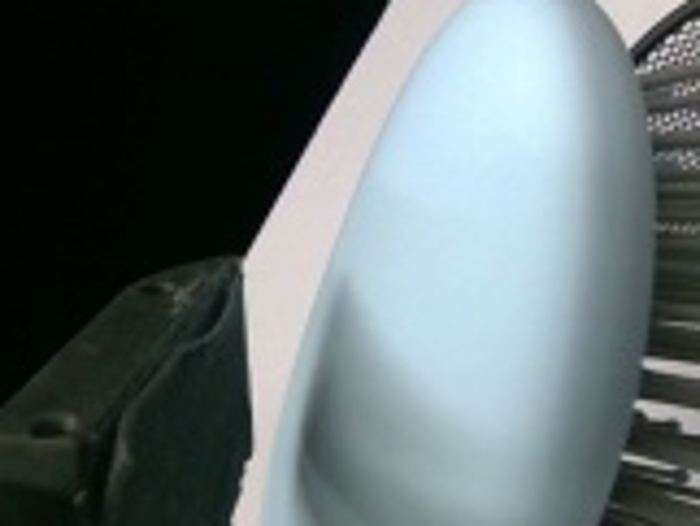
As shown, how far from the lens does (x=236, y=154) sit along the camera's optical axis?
1.346 m

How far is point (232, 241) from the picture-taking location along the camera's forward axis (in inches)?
53.74

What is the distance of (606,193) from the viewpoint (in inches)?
3.14

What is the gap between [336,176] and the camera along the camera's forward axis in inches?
21.63

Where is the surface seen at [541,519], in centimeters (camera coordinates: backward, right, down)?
(-7.8, 1.6, 2.2)

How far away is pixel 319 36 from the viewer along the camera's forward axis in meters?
1.388

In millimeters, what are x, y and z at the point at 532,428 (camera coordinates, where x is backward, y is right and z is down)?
(-78, 15, 14)

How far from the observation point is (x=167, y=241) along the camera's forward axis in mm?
1311

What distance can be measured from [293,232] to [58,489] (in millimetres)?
489

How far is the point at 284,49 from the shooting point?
1362 millimetres

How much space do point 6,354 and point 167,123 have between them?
34.9cm

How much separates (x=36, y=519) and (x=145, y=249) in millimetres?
1252

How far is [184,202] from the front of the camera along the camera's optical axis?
51.77 inches

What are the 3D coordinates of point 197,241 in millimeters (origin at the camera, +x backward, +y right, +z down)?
(-1334, -202, -30)

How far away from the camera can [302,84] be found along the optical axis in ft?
4.548
